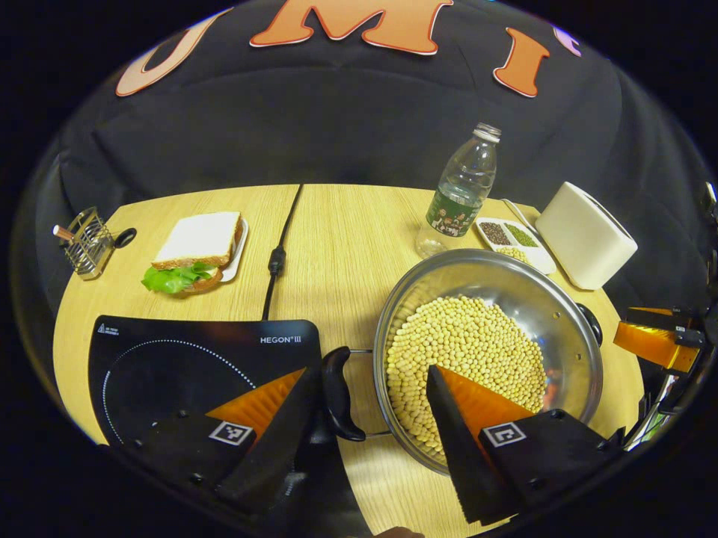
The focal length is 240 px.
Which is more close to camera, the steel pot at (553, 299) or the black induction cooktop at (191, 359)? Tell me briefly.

Pretty sure it's the black induction cooktop.

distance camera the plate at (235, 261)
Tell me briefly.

The plate at (235, 261) sits about 0.272 m away.

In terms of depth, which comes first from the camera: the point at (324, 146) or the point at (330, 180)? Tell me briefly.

Looks like the point at (324, 146).

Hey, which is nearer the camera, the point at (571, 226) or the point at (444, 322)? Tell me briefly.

Should be the point at (444, 322).

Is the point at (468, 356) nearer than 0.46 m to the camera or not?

Yes.

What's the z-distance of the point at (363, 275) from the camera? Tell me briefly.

It's about 0.303 m away.

